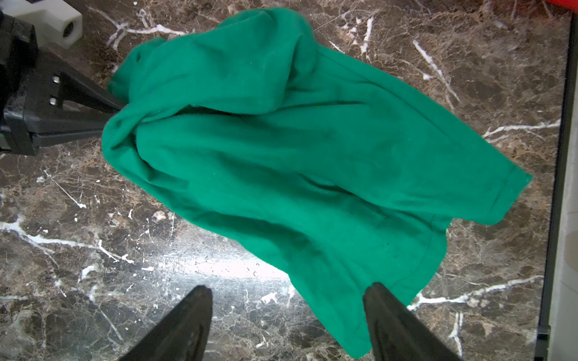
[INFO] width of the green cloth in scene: 0.23m.
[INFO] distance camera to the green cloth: 0.22m.
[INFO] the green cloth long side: 0.38m.
